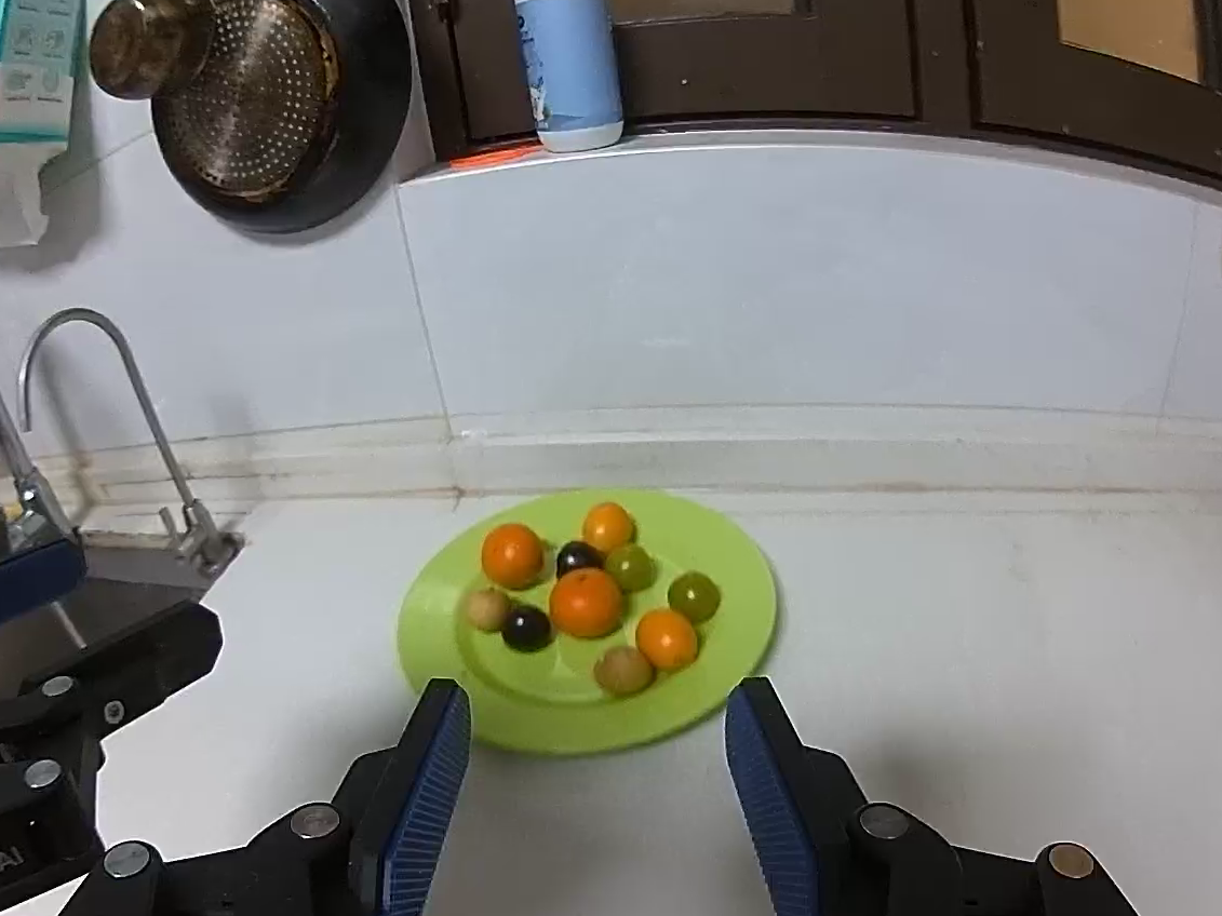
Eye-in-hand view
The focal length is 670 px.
To reach the green tomato @ (693, 593), the faucet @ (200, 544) would have to move horizontally in the image, toward the right.
toward the green plate @ (542, 700), the camera-relative depth direction for the faucet: closer
In this photo, the way the faucet must go, left or right, to reach the dark round fruit @ (531, 628) is right.
Looking at the image, the faucet is positioned relative to the green plate @ (542, 700) in this vertical direction: up.
The faucet sits, compared with the green plate @ (542, 700), to the left in the photo.
Carrying the green plate @ (542, 700) to the tap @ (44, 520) means a horizontal move to the left in the frame.
In image terms, the vertical direction the green plate @ (542, 700) must move to reach the tap is up.
toward the tap, the camera-relative depth direction for the dark round fruit @ (531, 628): farther
